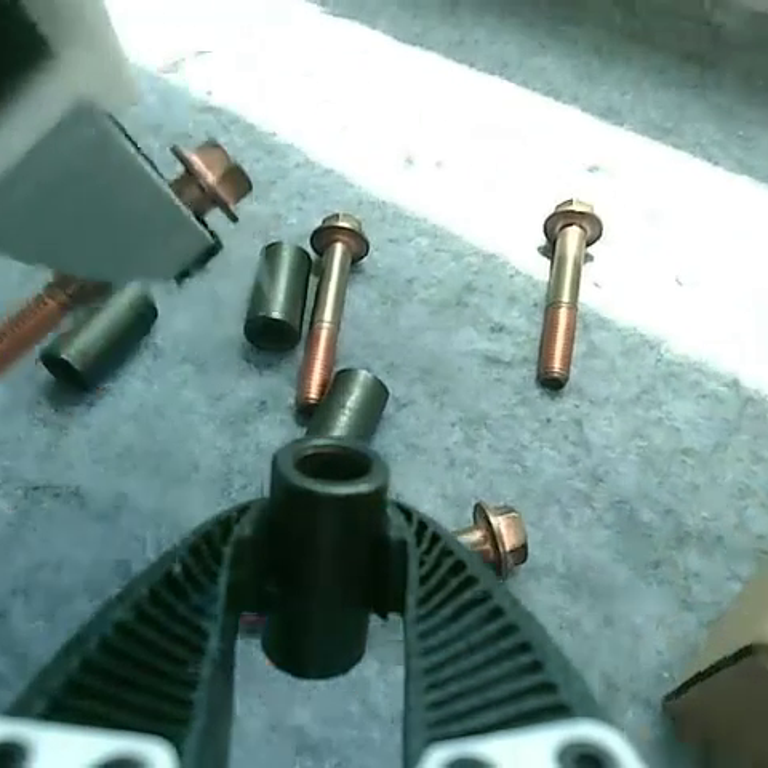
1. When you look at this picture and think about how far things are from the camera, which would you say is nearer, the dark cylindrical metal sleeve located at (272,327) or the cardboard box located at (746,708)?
cardboard box
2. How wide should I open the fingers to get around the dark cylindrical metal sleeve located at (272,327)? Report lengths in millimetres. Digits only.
17
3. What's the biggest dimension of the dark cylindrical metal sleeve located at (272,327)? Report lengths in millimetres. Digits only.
36
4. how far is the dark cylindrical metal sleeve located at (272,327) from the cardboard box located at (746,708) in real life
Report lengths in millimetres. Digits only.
154
